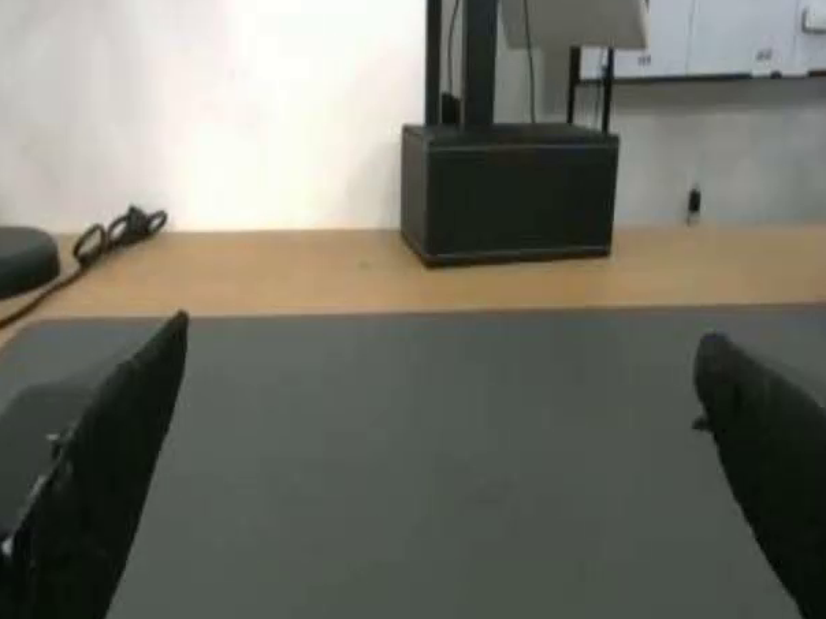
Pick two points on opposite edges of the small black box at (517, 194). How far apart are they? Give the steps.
Actual size ≈ 21.7 cm
Endpoints: (400, 196), (614, 193)
Size in pixels = sqrt((614 - 400)^2 + (196 - 193)^2) = 214 px
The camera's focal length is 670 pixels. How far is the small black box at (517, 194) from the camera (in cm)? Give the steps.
Depth = focal length * actual size / size in pixels = 670 * 21.7 / 214 = 67.9 cm
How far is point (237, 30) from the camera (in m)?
0.740
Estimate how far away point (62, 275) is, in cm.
64.7
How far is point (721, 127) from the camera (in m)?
2.886
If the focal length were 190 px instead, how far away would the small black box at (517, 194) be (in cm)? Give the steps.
Depth = focal length * actual size / size in pixels = 190 * 21.7 / 214 = 19.3 cm
